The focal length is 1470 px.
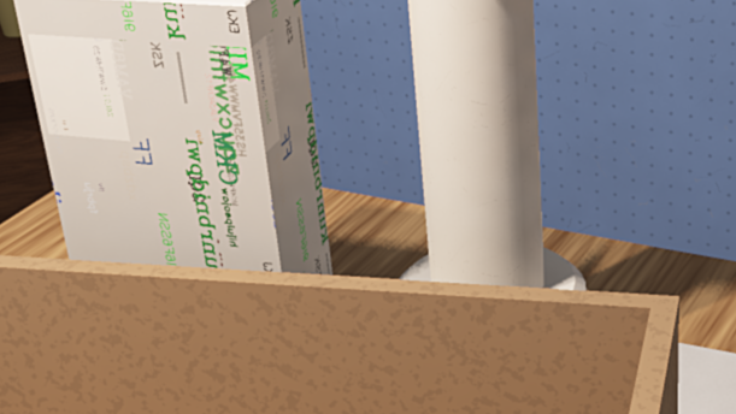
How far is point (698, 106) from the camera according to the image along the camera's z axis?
2.755ft

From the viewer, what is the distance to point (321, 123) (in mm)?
986

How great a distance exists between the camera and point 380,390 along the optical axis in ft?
1.663

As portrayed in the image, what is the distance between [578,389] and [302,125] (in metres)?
0.137

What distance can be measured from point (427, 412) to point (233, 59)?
0.451ft

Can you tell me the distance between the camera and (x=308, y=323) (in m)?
0.502

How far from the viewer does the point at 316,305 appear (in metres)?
0.497

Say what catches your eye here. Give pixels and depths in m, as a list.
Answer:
- box (177,113): 0.509 m

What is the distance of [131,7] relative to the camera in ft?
1.628

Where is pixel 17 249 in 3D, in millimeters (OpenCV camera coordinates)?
(-169, 21, 708)

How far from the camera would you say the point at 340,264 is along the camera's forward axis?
0.666 m

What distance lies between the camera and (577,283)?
0.560 metres

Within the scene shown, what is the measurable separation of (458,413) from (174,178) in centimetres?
13.0

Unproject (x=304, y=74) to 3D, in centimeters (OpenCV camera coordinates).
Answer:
(-2.3, -4.8, 52.6)
